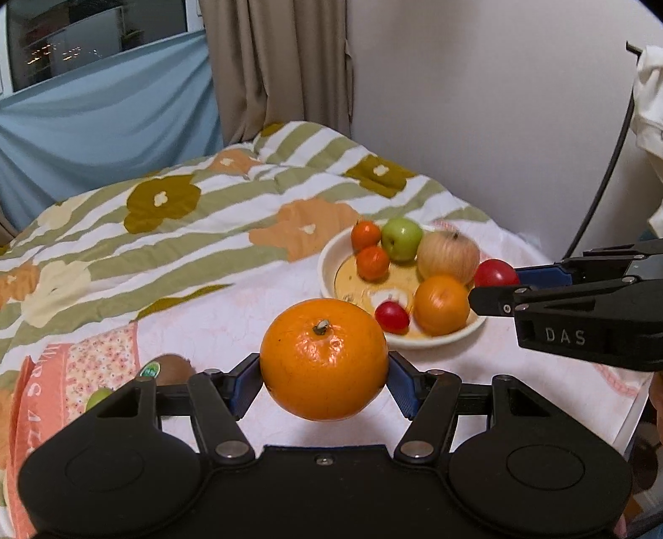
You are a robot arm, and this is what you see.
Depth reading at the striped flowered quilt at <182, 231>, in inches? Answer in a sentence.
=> The distance between the camera and the striped flowered quilt at <182, 231> comes out to 29 inches.
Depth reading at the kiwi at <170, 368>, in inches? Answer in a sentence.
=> The distance between the camera and the kiwi at <170, 368> comes out to 9 inches.
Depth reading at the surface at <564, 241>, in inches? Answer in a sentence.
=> The distance between the camera and the surface at <564, 241> comes out to 30 inches.
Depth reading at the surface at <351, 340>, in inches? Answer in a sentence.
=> The distance between the camera and the surface at <351, 340> comes out to 5 inches.
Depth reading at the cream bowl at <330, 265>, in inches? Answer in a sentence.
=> The distance between the camera and the cream bowl at <330, 265> comes out to 14 inches.
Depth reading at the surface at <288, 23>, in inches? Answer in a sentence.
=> The distance between the camera and the surface at <288, 23> comes out to 38 inches.
